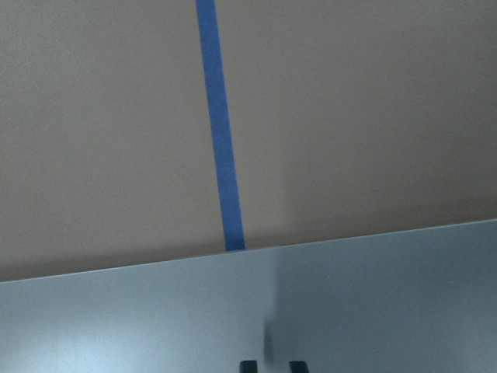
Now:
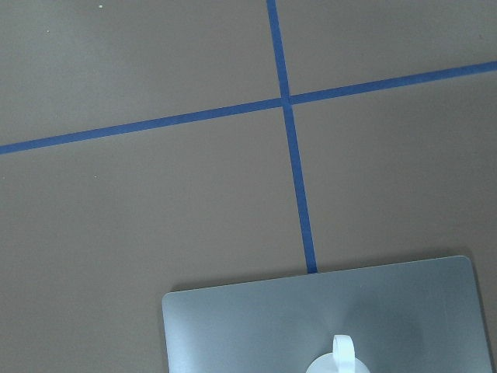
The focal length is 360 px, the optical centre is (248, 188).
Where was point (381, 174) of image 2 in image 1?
[378, 57]
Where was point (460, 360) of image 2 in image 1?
out of view
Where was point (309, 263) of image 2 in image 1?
[230, 232]
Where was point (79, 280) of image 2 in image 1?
out of view
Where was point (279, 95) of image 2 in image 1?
out of view
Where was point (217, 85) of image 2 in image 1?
out of view
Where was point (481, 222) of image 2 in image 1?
out of view
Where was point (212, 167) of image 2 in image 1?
[49, 43]
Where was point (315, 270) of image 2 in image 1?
[241, 244]
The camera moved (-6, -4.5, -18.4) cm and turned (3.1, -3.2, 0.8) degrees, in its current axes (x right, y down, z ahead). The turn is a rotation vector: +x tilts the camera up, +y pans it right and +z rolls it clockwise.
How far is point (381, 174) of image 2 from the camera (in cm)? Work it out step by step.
Same point in image 1: (378, 57)
Lens distortion: small
With the camera's turn undone = (378, 57) rotated by (-3.1, 3.2, -0.8) degrees = (397, 74)
Shift in y = 74 - 174 = -100 px
Pixels from centre = 74 - 188 = -114 px
Depth = (focal length × move down - pixels from centre × move ahead) / shift = (360 × (-4.5) - (-114) × (-18.4)) / (-100) = (-1620 - 2097.6) / (-100) = -3717.6 / (-100) = 37.2 cm
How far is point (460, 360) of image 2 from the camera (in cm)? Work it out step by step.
Same point in image 1: out of view, so can't triangulate
Depth ≈ 33.5 cm
